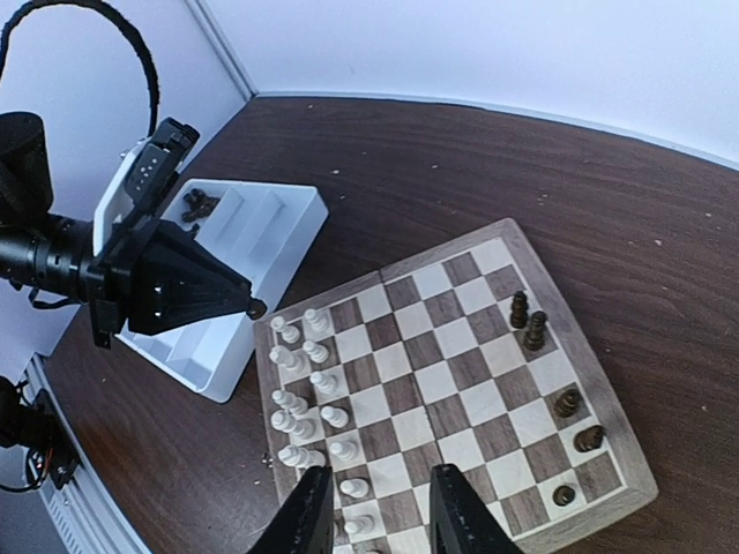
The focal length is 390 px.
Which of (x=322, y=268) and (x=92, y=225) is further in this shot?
(x=322, y=268)

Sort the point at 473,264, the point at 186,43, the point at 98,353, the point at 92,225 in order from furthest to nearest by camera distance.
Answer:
the point at 186,43
the point at 98,353
the point at 473,264
the point at 92,225

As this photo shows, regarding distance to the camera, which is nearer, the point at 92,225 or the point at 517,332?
the point at 92,225

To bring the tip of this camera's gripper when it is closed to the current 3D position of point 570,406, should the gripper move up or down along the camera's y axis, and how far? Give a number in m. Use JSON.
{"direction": "down", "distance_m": 0.039}

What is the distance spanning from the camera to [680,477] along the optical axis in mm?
217

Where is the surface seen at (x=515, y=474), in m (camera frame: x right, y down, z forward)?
(0.102, 0.147, 0.248)

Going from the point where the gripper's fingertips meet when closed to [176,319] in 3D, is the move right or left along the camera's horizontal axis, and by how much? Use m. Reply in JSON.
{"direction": "left", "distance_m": 0.138}

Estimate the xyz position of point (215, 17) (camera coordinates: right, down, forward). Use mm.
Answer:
(-331, -529, 645)

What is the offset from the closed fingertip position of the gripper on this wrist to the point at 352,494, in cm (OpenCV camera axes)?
(-1.9, 11.3, 17.3)

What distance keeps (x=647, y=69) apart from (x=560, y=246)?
26.1cm

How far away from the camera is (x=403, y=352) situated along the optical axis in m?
0.330

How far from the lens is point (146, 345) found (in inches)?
17.44

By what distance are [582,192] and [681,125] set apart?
192 mm

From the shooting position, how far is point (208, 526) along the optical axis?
0.309 metres

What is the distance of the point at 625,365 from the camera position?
0.284 meters

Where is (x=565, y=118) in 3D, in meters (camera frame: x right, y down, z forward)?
(0.261, -0.214, 0.467)

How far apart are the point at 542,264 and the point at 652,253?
0.424 ft

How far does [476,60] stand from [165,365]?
1.823 feet

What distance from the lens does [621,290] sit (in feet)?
1.050

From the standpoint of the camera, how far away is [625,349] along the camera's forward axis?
291 mm

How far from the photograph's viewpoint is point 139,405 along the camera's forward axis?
0.414 m

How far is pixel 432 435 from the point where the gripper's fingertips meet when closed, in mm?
209

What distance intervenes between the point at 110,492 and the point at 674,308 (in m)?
0.656

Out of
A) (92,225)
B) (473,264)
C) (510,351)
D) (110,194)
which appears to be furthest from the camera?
(473,264)

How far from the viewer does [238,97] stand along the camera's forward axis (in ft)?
2.647

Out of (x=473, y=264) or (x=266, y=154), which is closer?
(x=473, y=264)

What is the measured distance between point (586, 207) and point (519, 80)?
0.218m
